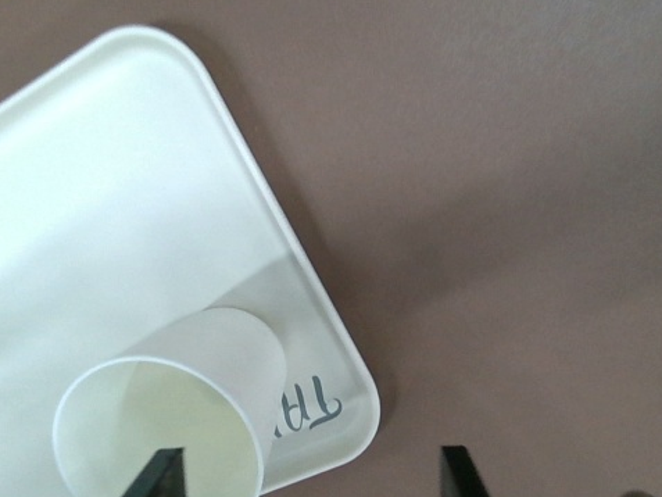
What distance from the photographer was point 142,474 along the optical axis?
0.135m

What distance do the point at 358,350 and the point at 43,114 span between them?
7.20 inches

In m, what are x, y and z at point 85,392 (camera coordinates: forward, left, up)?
(0.199, 0.091, -0.053)

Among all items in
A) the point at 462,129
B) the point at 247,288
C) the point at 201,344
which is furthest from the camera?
the point at 247,288

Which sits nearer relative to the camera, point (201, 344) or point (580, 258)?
point (201, 344)

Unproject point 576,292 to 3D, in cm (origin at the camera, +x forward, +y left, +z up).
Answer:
(23.5, -11.0, -2.0)

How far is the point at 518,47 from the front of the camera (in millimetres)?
219

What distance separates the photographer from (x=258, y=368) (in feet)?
0.709

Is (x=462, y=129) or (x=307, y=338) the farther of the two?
(x=307, y=338)

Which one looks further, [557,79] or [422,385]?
[422,385]

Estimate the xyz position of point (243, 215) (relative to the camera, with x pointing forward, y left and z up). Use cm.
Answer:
(24.8, 4.0, 1.5)

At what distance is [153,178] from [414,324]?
0.138 metres

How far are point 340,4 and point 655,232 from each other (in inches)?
6.48

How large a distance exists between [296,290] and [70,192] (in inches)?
4.63

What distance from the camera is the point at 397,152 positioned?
23.5cm

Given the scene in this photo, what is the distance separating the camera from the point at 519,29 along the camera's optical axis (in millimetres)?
217

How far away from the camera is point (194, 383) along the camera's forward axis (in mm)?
263

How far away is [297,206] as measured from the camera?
0.247 meters

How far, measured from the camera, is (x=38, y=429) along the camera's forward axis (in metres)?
0.292

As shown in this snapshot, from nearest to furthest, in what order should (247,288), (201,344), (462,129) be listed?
(201,344)
(462,129)
(247,288)

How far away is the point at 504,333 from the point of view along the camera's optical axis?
0.244 meters

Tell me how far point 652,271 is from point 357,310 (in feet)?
0.432

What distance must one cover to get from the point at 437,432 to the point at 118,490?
0.145 metres
